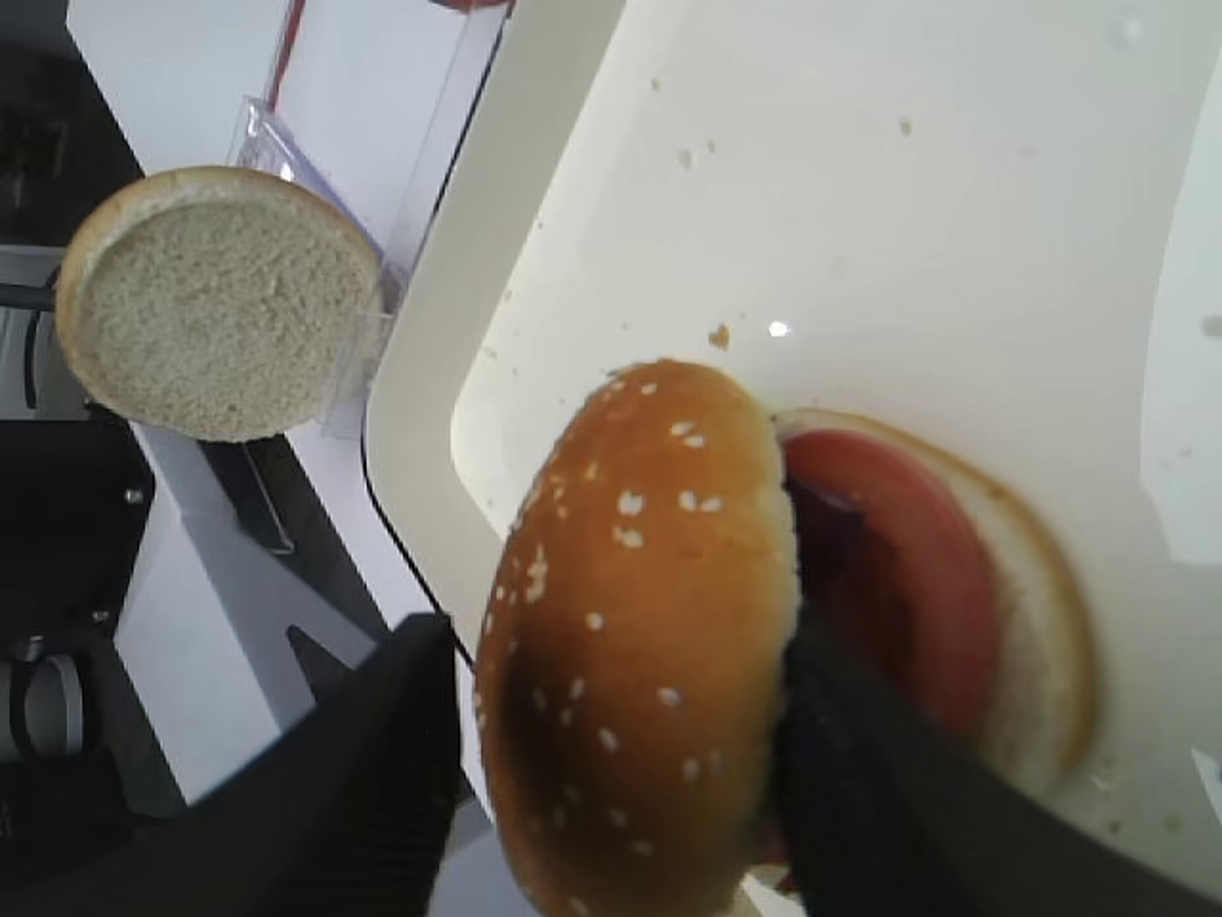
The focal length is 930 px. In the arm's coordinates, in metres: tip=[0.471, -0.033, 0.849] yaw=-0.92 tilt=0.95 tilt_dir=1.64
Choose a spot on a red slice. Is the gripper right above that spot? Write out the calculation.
Red slice: at (900, 572)
Going straight down, the gripper lands at: (614, 688)
Gap right in the image ≈ 0.011 m
Gap up in the image ≈ 0.013 m
Image right, in the arm's axes = (cos(yaw), sin(yaw)) = (cos(-0.92), sin(-0.92)) = (0.606, -0.796)
Image up, in the arm's axes = (-sin(yaw), cos(yaw)) = (0.796, 0.606)
Move = gap right × image right + gap up × image up = 0.011 × (0.606, -0.796) + 0.013 × (0.796, 0.606) = (0.017, -0.001) m
Target = tip + move = (0.471, -0.033) + (0.017, -0.001) = (0.488, -0.034) m
Distance to move = √(0.017² + (-0.001)²) = 0.017 m
Lined up (within 0.02 m)? 0.017 < 0.02, so yes
